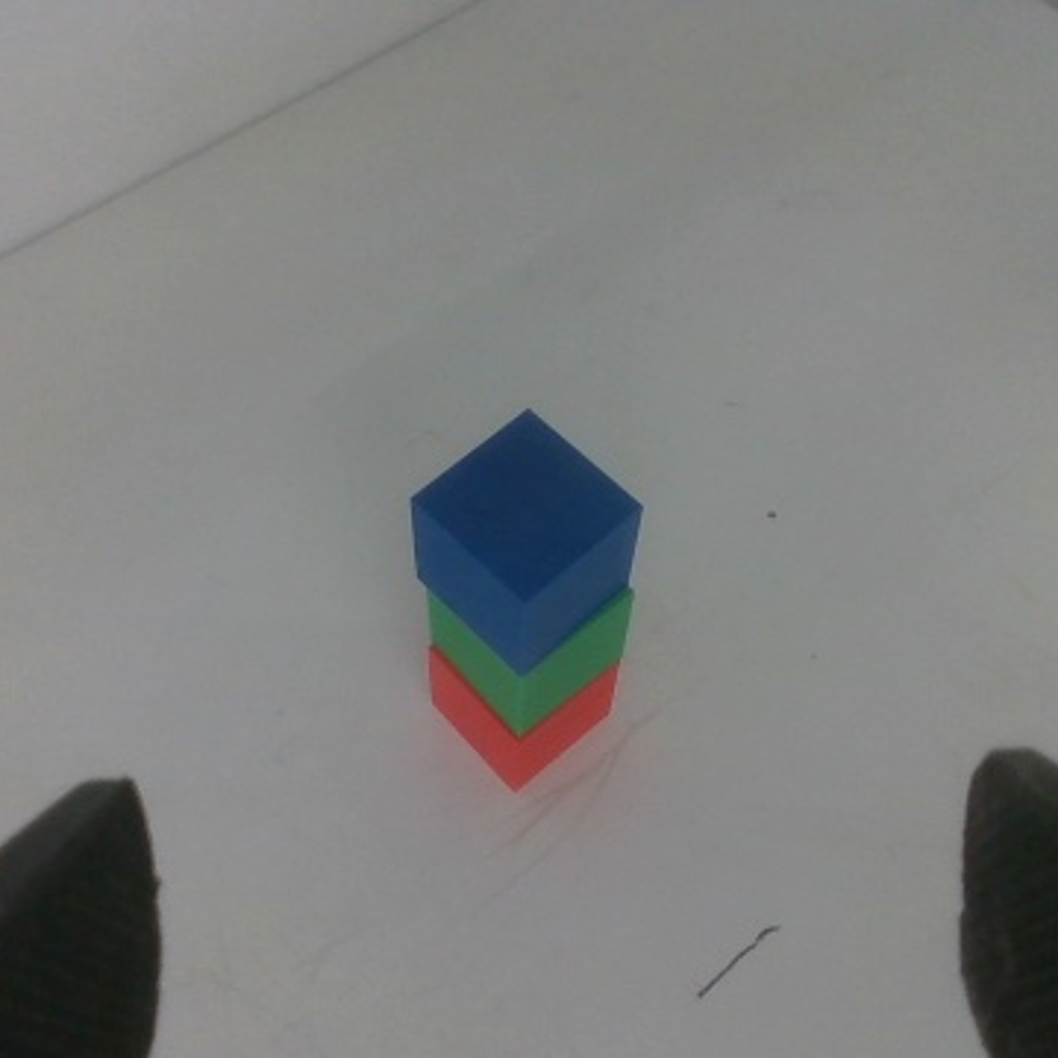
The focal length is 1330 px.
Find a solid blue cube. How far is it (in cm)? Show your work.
Pixel: (521, 515)
Endpoints: (453, 607), (596, 464)
Apparent size = √((596 − 453)² + (607 − 464)²) = 202 px
Real size ≈ 6.5 cm
Depth = focal length × real size ÷ apparent size = 1330 × 6.5 ÷ 202 = 42.8 cm
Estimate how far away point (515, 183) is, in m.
0.696
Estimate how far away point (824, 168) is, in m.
0.698
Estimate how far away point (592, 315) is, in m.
0.648
